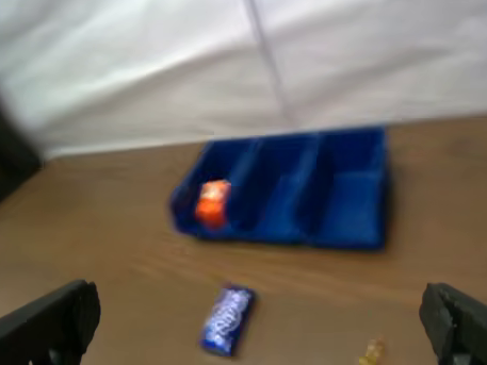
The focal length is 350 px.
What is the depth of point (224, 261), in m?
0.493
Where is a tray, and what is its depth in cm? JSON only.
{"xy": [329, 232], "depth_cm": 46.2}
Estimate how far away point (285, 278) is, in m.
0.438
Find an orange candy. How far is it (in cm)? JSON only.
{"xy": [212, 203], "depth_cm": 52.5}
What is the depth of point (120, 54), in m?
0.694
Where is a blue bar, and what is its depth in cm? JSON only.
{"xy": [228, 317], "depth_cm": 39.1}
